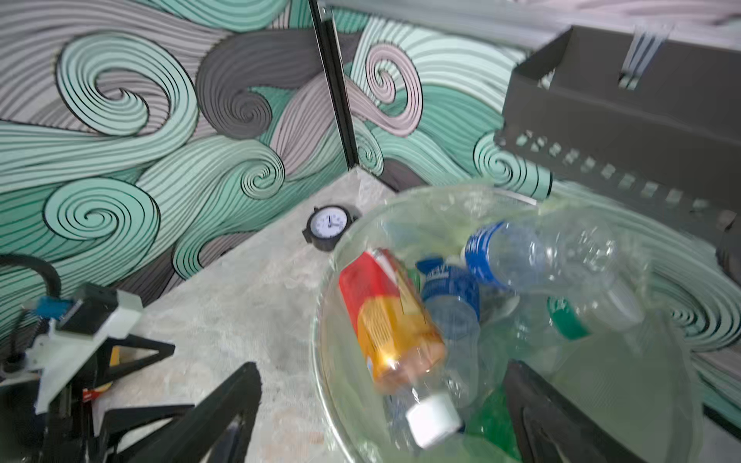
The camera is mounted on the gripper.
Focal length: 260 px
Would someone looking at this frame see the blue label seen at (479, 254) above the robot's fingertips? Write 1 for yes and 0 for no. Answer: 1.
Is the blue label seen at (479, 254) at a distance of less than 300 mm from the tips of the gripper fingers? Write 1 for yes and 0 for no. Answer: 1
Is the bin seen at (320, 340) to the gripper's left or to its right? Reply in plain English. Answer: Relative to my fingers, the bin seen at (320, 340) is on my left.
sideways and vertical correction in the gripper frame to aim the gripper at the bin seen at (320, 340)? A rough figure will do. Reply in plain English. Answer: In the end effector's frame, pointing the fingers straight at the bin seen at (320, 340) calls for a shift of 47 mm to the left and 87 mm down.
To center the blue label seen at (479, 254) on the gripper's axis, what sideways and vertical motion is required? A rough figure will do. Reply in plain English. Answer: Aligning the claw with the blue label seen at (479, 254) in the gripper's own frame takes 82 mm to the right and 25 mm down.
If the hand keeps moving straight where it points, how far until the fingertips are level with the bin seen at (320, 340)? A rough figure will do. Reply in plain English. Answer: The bin seen at (320, 340) lies ahead of the gripper tips, along the gripper axis, by 92 mm.
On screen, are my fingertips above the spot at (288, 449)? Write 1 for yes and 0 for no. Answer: 1.
